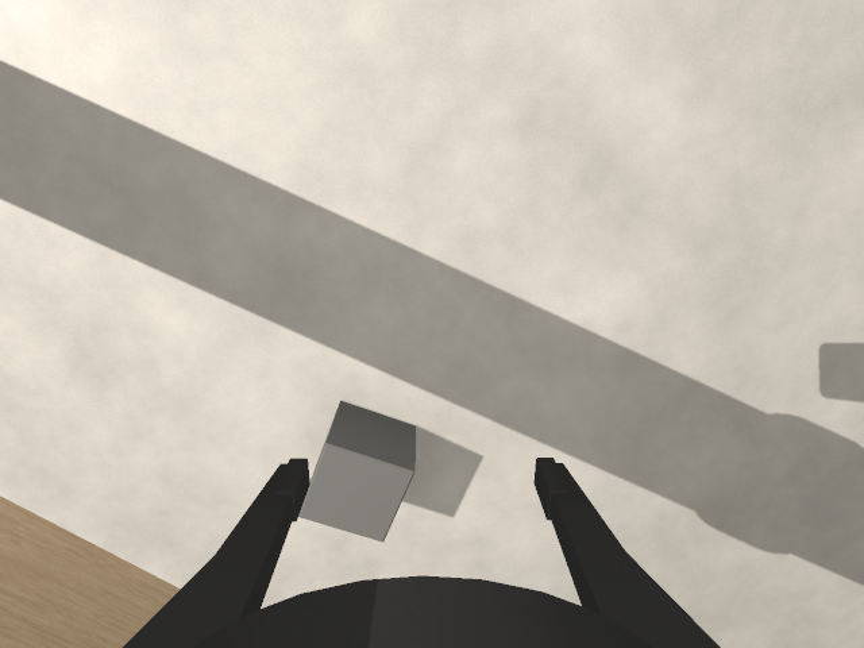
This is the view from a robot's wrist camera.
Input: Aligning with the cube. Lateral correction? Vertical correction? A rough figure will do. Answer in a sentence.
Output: In the wrist camera view, aligning the jaws with the cube takes a move of 3 cm to the left and 7 cm down.
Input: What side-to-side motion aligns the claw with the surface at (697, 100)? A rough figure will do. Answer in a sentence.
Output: Taken left-right from the claw, the surface at (697, 100) is located 14 cm to the right.
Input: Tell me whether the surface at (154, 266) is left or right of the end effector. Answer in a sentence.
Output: The side of the gripper that the surface at (154, 266) is on is the left.
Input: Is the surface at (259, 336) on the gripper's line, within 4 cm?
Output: nope
